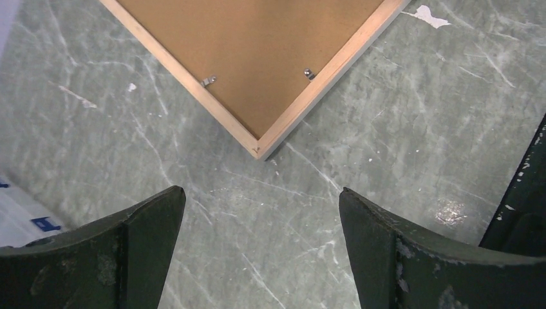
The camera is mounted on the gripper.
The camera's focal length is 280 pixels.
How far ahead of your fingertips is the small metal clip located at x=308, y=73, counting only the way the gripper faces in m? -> 0.172 metres.
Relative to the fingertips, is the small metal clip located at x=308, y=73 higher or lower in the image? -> Higher.
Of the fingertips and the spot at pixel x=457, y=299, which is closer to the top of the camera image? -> The fingertips.
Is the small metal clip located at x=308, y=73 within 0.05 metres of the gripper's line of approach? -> No.
